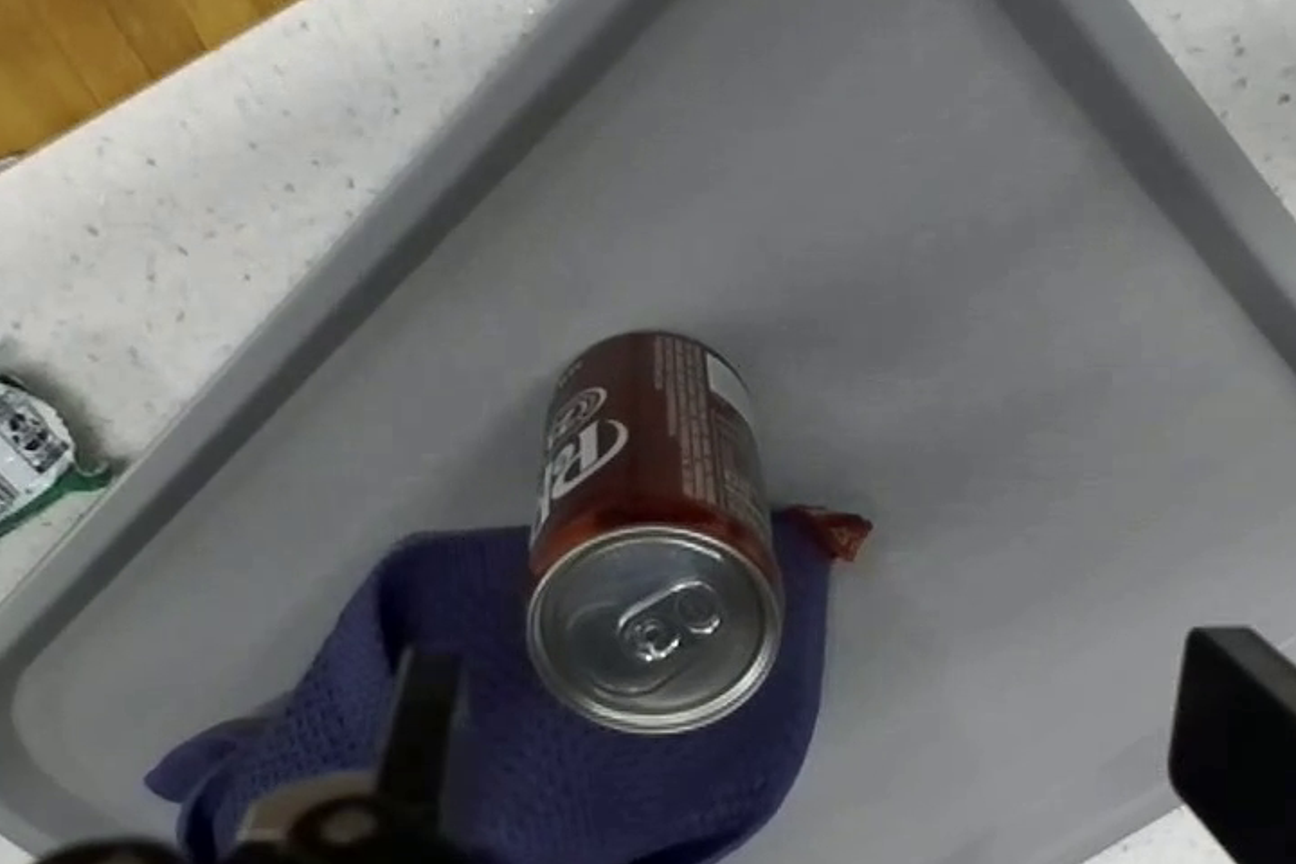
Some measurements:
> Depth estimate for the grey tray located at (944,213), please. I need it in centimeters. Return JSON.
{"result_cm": 33.6}
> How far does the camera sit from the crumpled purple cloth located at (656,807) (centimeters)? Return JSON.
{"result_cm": 38.4}
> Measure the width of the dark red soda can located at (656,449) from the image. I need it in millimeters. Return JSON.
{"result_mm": 52}
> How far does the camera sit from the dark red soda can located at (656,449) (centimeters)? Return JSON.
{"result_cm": 29.1}
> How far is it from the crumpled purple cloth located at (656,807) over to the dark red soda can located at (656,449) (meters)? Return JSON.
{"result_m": 0.136}
